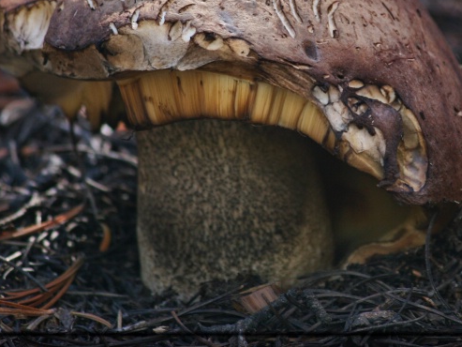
1. how wide the mushroom stem at <229, 203> is?
4.4 cm
2. What depth does the camera see the mushroom stem at <229, 203> at?
23.5 cm
3. How far away does the mushroom at <245, 75> sit from the point where this was shot?
20.1 cm
